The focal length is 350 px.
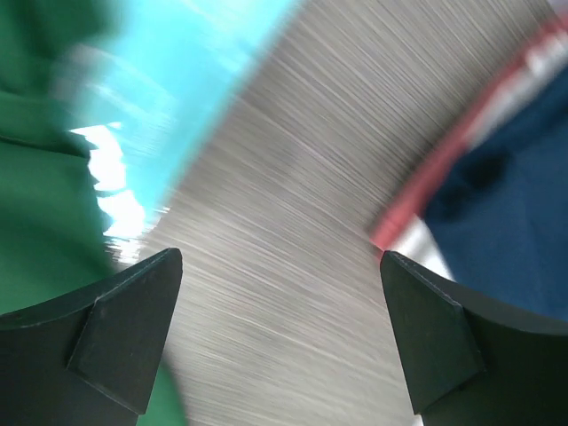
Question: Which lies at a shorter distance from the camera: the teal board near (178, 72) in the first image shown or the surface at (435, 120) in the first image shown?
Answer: The teal board near (178, 72) in the first image shown.

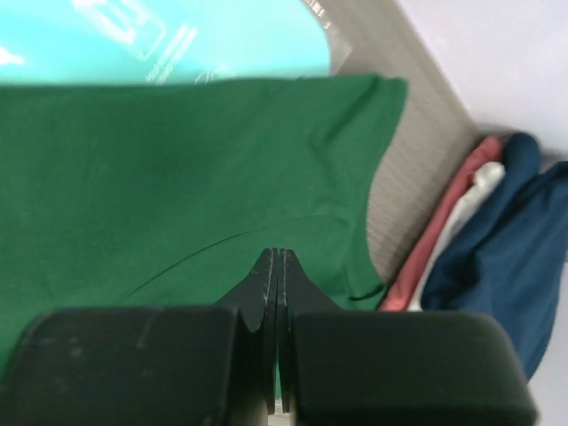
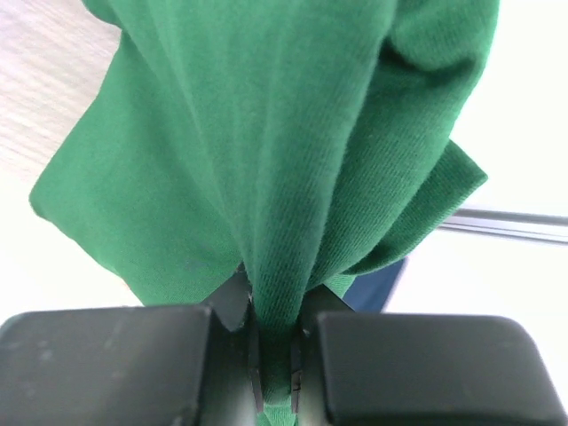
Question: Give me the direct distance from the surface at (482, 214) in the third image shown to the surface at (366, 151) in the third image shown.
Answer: 33.4 centimeters.

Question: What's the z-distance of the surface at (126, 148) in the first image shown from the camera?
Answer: 19.6 centimeters.

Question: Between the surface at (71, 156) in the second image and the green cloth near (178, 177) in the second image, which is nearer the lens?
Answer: The surface at (71, 156) in the second image.

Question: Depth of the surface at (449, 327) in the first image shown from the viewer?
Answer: 8.7 centimeters.

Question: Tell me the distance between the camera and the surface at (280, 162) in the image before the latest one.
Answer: 24.0 centimeters.

